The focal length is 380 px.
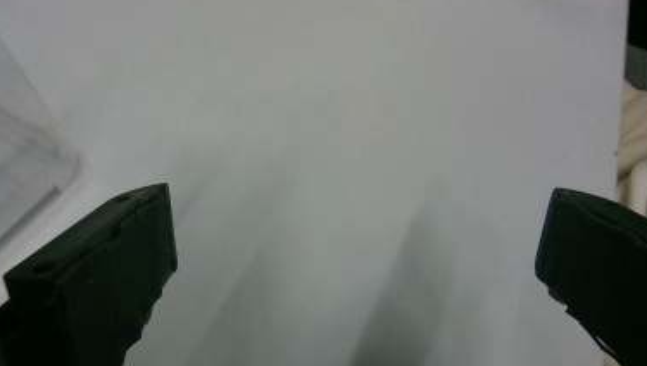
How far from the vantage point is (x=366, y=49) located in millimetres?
195

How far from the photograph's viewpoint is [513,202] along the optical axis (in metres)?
0.160

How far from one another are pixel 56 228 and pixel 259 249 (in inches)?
2.64

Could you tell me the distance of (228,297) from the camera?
12.1 centimetres

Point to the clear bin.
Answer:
(7, 182)

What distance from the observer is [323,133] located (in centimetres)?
16.2

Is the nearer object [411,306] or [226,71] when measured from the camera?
[411,306]

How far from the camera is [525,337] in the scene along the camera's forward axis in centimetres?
13.2

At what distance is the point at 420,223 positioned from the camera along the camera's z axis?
148 millimetres

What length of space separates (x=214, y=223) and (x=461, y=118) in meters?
0.124

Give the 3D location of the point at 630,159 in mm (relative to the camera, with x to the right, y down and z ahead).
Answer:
(206, -16, 250)

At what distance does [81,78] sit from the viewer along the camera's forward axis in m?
0.155

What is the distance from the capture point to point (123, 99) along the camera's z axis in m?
0.153

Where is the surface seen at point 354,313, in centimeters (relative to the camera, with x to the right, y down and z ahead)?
(1.0, 4.4, 12.6)

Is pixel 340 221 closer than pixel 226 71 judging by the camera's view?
Yes

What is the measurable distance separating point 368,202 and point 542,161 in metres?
0.091

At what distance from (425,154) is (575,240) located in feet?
0.298

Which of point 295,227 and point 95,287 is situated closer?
point 95,287
